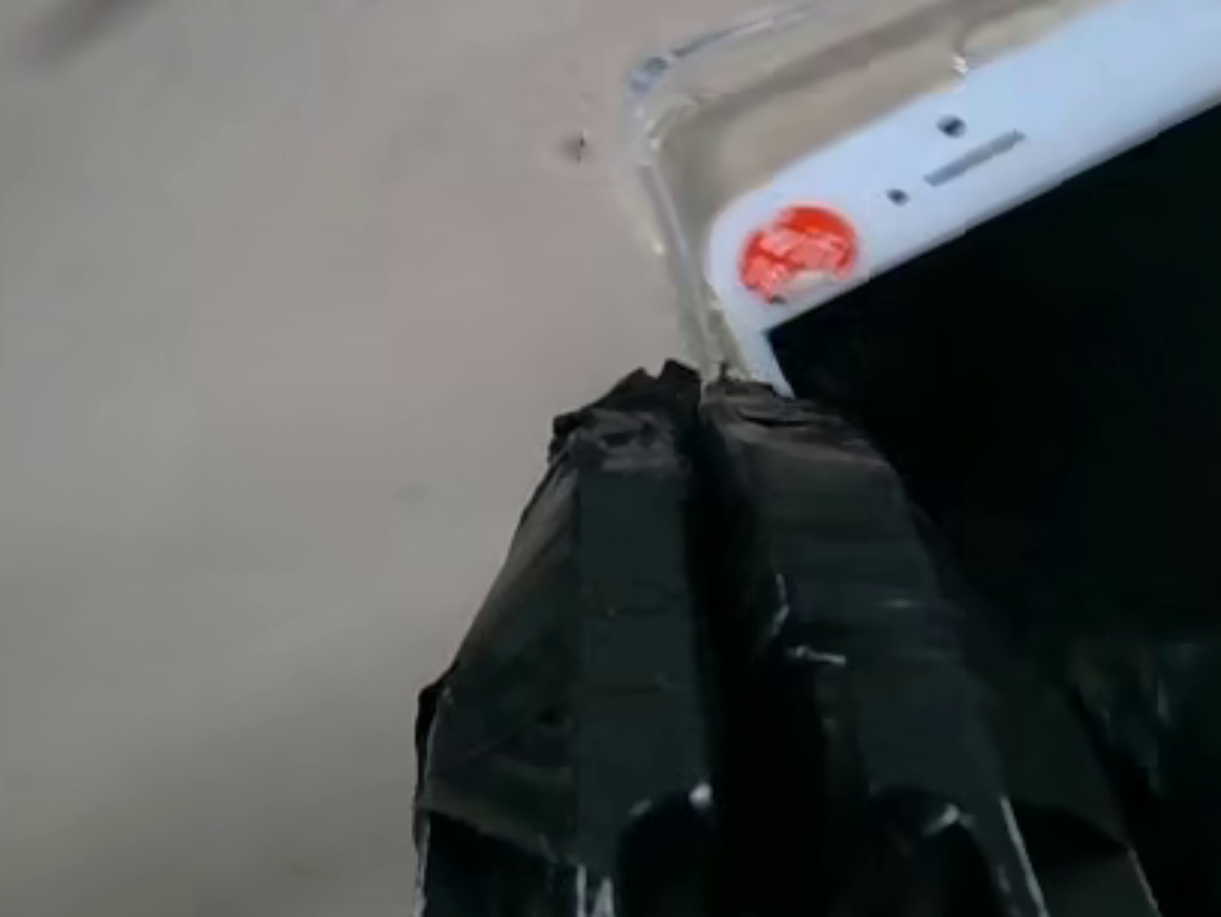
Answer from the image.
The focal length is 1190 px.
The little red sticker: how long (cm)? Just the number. 1.2
